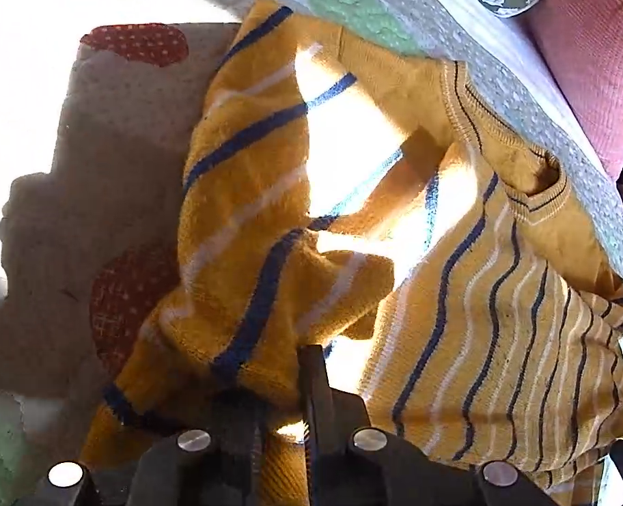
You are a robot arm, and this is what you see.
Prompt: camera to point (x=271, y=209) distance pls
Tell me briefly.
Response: In this image, the depth of point (x=271, y=209) is roughly 12 centimetres.

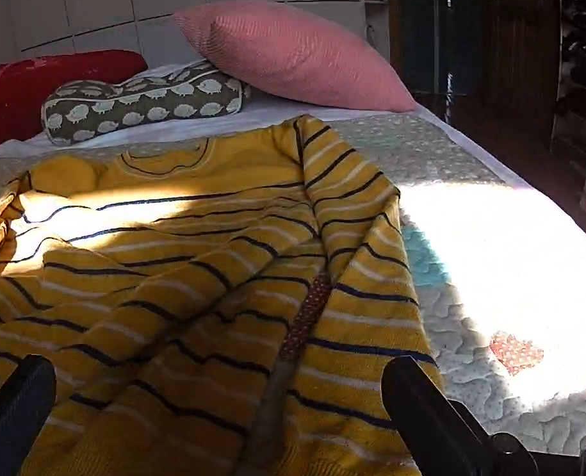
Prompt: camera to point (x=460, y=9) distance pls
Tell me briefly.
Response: In this image, the depth of point (x=460, y=9) is roughly 259 centimetres.

